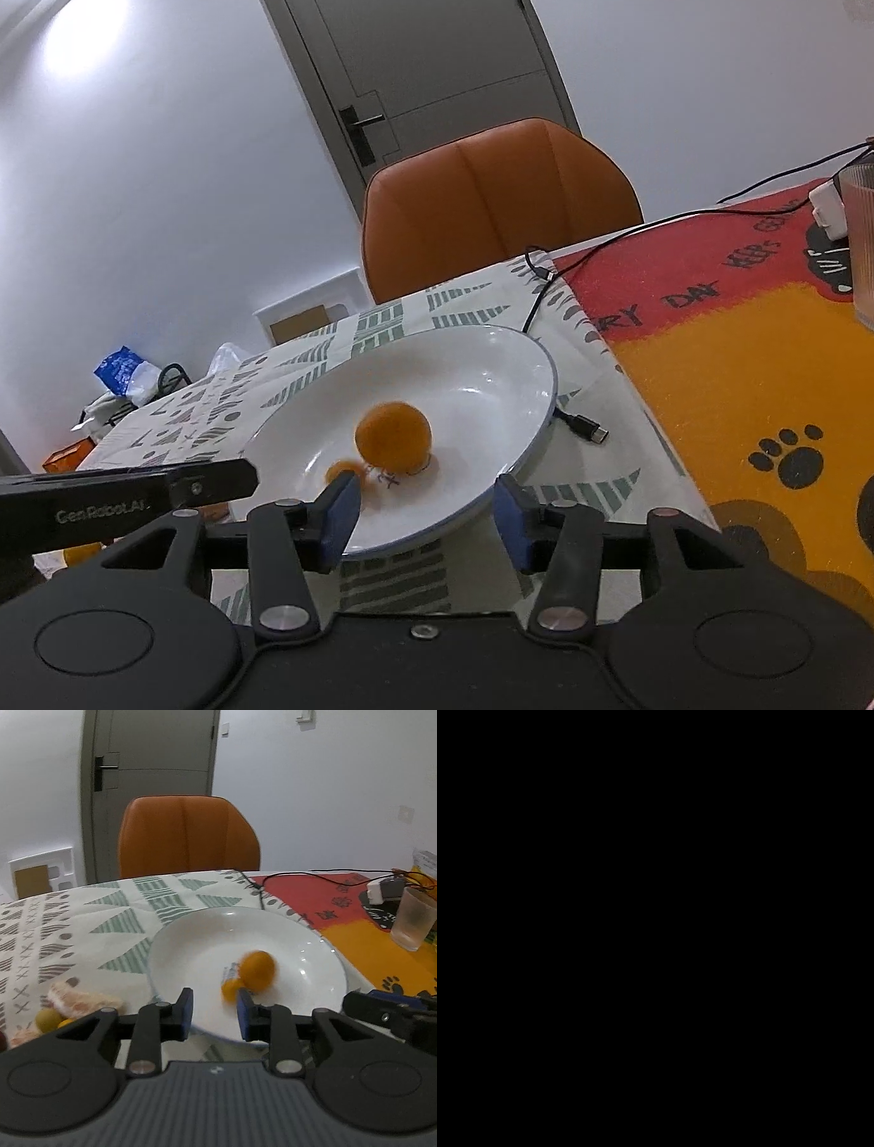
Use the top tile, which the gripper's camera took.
Operator: Work out whether the spot at pixel <665, 462> or the spot at pixel <80, 155> is the more distant one.
Robot: spot at pixel <80, 155>
Operator: Calculate the distance from the larger orange near <394, 433> to the white plate near <506, 356>. Measure in metres.
Robot: 0.089
Operator: Estimate depth: the larger orange near <394, 433>. Measure in metres.
Robot: 0.261
Operator: What's the z-distance of the white plate near <506, 356> from the camera? Measure in metres.
Robot: 0.300
